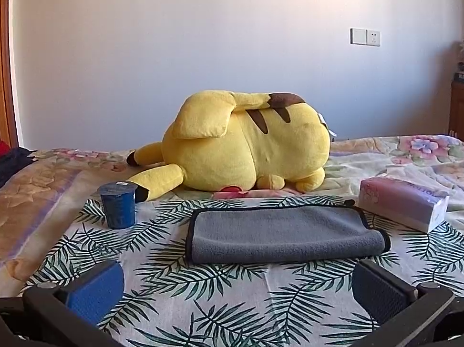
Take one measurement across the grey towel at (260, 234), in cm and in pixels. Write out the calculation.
Real span: about 25.8 cm
Edge pixels: (187, 238), (376, 230)
Span in pixels = sqrt((376 - 187)^2 + (238 - 230)^2) = 189 px
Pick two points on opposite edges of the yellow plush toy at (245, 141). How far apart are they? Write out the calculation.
Real span: about 44.2 cm
Edge pixels: (143, 147), (329, 137)
Span in pixels = sqrt((329 - 143)^2 + (147 - 137)^2) = 186 px
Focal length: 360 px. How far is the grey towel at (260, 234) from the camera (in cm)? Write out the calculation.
Distance = focal length * real span / span in pixels = 360 * 25.8 / 189 = 49.1 cm
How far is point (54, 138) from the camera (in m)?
1.658
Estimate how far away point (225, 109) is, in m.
0.716
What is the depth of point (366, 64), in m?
1.624
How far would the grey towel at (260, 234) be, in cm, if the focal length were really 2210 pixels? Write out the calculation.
Distance = focal length * real span / span in pixels = 2210 * 25.8 / 189 = 301.7 cm
